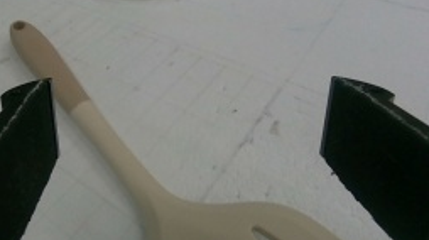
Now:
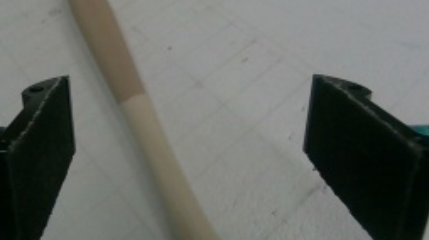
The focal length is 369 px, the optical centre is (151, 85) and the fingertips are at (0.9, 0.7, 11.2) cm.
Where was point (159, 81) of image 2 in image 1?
[103, 93]
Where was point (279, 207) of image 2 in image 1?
[217, 162]
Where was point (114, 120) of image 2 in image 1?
[66, 128]
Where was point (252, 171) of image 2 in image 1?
[191, 141]
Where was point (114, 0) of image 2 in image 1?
[55, 42]
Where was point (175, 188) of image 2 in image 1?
[129, 167]
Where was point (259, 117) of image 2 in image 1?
[189, 101]
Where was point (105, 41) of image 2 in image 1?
[51, 70]
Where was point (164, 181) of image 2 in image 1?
[118, 164]
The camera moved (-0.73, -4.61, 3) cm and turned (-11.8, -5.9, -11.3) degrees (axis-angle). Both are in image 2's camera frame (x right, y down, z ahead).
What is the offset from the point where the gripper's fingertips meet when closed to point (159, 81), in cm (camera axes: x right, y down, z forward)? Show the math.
In image 1: (103, 93)
Lens distortion: small
Without the rotation = (103, 93) rotated by (11.8, 5.9, 11.3) degrees = (148, 11)
Shift in y = 11 − 81 = -70 px
Pixels from centre = 11 − 85 = -74 px
Depth = (focal length × move down − pixels from centre × move ahead) ÷ shift = (369 × (-4.61) − (-74) × 3) ÷ (-70) = (-1701.09 − (-222)) ÷ (-70) = -1479.09 ÷ (-70) = 21.1 cm
Right of the camera = (x − centre x) × depth ÷ focal length = (159 − 151) × 21.1 ÷ 369 = 0.5 cm
Down from the camera = (y − centre y) × depth ÷ focal length = (81 − 85) × 21.1 ÷ 369 = -0.2 cm
Offset = (right, down, depth) − fingertips = (0.5, -0.2, 21.1) − (0.9, 0.7, 11.2) = (-0.4, -0.9, 9.9) cm
Between the fingers? no
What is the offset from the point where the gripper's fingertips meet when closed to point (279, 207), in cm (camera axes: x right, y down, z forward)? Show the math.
In image 1: (217, 162)
Lens distortion: small
Without the rotation = (217, 162) rotated by (11.8, 5.9, 11.3) degrees = (246, 101)
Shift in y = 101 − 207 = -106 px
Pixels from centre = 101 − 85 = 16 px
Depth = (focal length × move down − pixels from centre × move ahead) ÷ shift = (369 × (-4.61) − 16 × 3) ÷ (-106) = (-1701.09 − 48) ÷ (-106) = -1749.09 ÷ (-106) = 16.5 cm
Right of the camera = (x − centre x) × depth ÷ focal length = (279 − 151) × 16.5 ÷ 369 = 5.7 cm
Down from the camera = (y − centre y) × depth ÷ focal length = (207 − 85) × 16.5 ÷ 369 = 5.5 cm
Offset = (right, down, depth) − fingertips = (5.7, 5.5, 16.5) − (0.9, 0.7, 11.2) = (4.8, 4.8, 5.3) cm
Between the fingers? no
